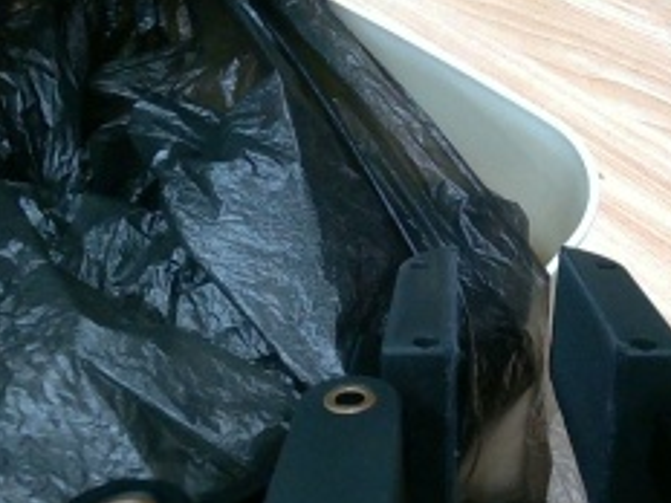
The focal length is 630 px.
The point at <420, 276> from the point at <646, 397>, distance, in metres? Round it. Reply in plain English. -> A string stretched from the point at <420, 276> to the point at <646, 397> would measure 0.04 metres.
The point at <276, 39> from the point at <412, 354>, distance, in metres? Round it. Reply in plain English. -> A string stretched from the point at <276, 39> to the point at <412, 354> would measure 0.15 metres.
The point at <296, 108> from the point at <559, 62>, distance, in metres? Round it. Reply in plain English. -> A string stretched from the point at <296, 108> to the point at <559, 62> would measure 0.23 metres.
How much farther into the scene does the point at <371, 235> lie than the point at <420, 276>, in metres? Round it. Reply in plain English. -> Relative to the camera, the point at <371, 235> is deeper than the point at <420, 276> by 0.08 metres.
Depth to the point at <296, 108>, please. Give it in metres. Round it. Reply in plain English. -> From the lens, the point at <296, 108> is about 0.19 metres away.
